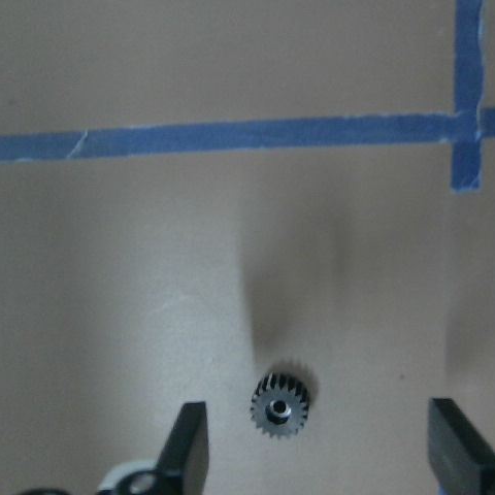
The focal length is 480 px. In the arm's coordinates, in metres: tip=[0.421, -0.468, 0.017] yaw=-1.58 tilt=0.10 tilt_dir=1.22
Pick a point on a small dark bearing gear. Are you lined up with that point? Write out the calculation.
Small dark bearing gear: at (279, 401)
Going straight down, the gripper lands at: (317, 394)
Gap right in the image ≈ -0.014 m
Gap up in the image ≈ -0.002 m
Image right, in the arm's axes = (cos(yaw), sin(yaw)) = (cos(-1.58), sin(-1.58)) = (-0.009, -1.000)
Image up, in the arm's axes = (-sin(yaw), cos(yaw)) = (1.000, -0.009)
Move = gap right × image right + gap up × image up = -0.014 × (-0.009, -1.000) + (-0.002) × (1.000, -0.009) = (-0.002, 0.014) m
New position = tip + move = (0.421, -0.468) + (-0.002, 0.014) = (0.419, -0.454) m
Length of the move = √((-0.002)² + 0.014²) = 0.014 m
Lined up (within 0.02 m)? 0.014 < 0.02, so yes
